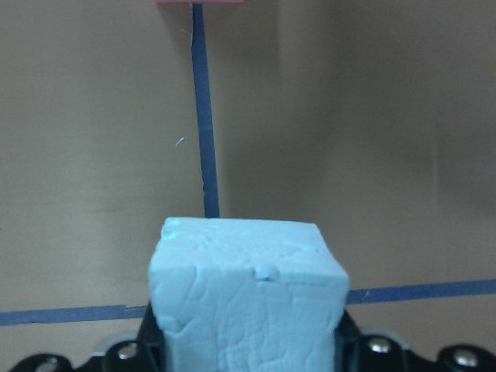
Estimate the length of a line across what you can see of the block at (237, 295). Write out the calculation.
Physical size ≈ 5.7 cm
Edge pixels: (151, 295), (346, 295)
Size in the image = 346 - 151 = 195 px
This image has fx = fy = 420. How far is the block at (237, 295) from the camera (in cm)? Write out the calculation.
Depth = focal length * physical size / size in the image = 420 * 5.7 / 195 = 12.3 cm
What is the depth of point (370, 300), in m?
0.28
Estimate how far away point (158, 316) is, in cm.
12.6
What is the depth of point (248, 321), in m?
0.12
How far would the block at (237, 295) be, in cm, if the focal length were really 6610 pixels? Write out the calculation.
Depth = focal length * physical size / size in the image = 6610 * 5.7 / 195 = 193.2 cm
